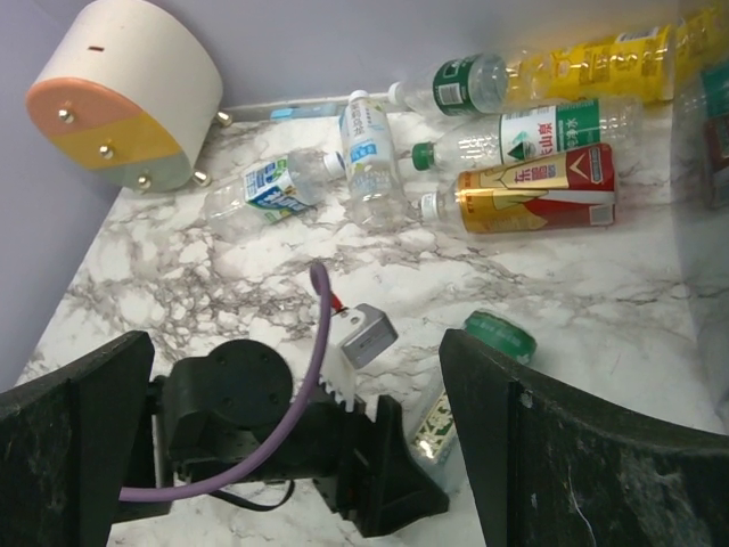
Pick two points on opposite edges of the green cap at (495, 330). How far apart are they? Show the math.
True size ≈ 6.0 cm
Edge pixels: (469, 316), (534, 352)
Apparent size = sqrt((534 - 469)^2 + (352 - 316)^2) = 74 px
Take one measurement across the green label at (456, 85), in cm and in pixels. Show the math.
True size ≈ 5.9 cm
Edge pixels: (456, 59), (456, 114)
Apparent size = 114 - 59 = 55 px
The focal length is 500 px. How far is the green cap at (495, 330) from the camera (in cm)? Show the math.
Distance from the camera = focal length * true size / apparent size = 500 * 6.0 / 74 = 40.5 cm
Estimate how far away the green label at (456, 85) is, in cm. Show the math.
Distance from the camera = focal length * true size / apparent size = 500 * 5.9 / 55 = 53.6 cm
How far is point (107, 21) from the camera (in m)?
0.672
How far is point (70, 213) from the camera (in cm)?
89.5
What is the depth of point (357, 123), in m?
0.613
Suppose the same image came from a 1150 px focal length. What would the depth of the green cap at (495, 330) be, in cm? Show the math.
Distance from the camera = focal length * true size / apparent size = 1150 * 6.0 / 74 = 93.2 cm
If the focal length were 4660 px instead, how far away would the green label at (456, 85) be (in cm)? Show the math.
Distance from the camera = focal length * true size / apparent size = 4660 * 5.9 / 55 = 499.9 cm
